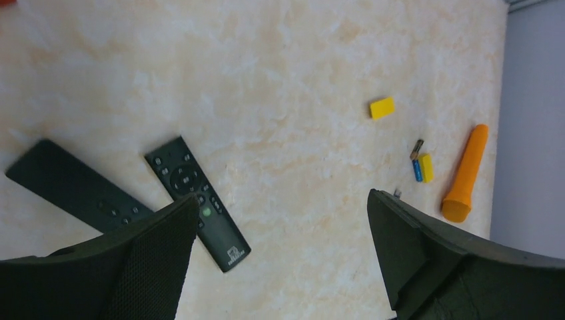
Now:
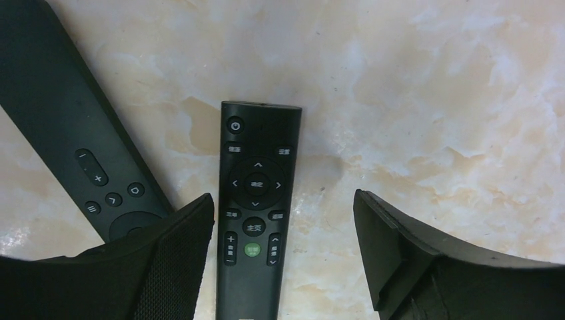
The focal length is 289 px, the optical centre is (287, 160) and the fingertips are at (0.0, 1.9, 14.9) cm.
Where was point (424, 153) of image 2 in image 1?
[261, 126]
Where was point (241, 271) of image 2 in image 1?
[209, 226]
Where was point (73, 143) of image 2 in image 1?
[93, 200]
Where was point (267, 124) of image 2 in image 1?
[171, 151]
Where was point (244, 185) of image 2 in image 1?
[180, 184]
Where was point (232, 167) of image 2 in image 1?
[170, 180]
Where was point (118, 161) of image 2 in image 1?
[120, 198]
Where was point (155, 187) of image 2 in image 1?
[143, 205]
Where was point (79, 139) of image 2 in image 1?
[95, 196]
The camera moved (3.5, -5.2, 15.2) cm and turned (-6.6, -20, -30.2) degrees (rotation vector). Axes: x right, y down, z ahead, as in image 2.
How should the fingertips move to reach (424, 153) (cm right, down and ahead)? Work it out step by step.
Same point in image 1: (261, 126)
Lens distortion: small
Corrected for the turn = (261, 126) rotated by (6.6, 20, 30.2) degrees = (391, 109)
Parallax in y = 109 - 153 = -44 px
Pixels from centre = 109 - 160 = -51 px
Depth = (focal length × move down - pixels from centre × move ahead) / parallax = (289 × (-5.2) - (-51) × 15.2) / (-44) = (-1502.8 - (-775.2)) / (-44) = -727.6 / (-44) = 16.5 cm
Right of the camera = (x - centre x) × depth / focal length = (424 - 287) × 16.5 / 289 = 7.8 cm
Down from the camera = (y - centre y) × depth / focal length = (153 - 160) × 16.5 / 289 = -0.4 cm
From the fingertips = (right, down, depth) - fingertips = (7.8, -0.4, 16.5) - (0.0, 1.9, 14.9) = (7.8, -2.3, 1.6) cm
Between the fingers? no
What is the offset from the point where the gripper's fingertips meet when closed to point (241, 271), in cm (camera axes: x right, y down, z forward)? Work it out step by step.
Same point in image 1: (209, 226)
Lens distortion: small
Corrected for the turn = (209, 226) rotated by (6.6, 20, 30.2) degrees = (295, 171)
Parallax in y = 171 - 271 = -100 px
Pixels from centre = 171 - 160 = 11 px
Depth = (focal length × move down - pixels from centre × move ahead) / parallax = (289 × (-5.2) - 11 × 15.2) / (-100) = (-1502.8 - 167.2) / (-100) = -1670 / (-100) = 16.7 cm
Right of the camera = (x - centre x) × depth / focal length = (241 - 287) × 16.7 / 289 = -2.7 cm
Down from the camera = (y - centre y) × depth / focal length = (271 - 160) × 16.7 / 289 = 6.4 cm
From the fingertips = (right, down, depth) - fingertips = (-2.7, 6.4, 16.7) - (0.0, 1.9, 14.9) = (-2.7, 4.5, 1.8) cm
Between the fingers? no
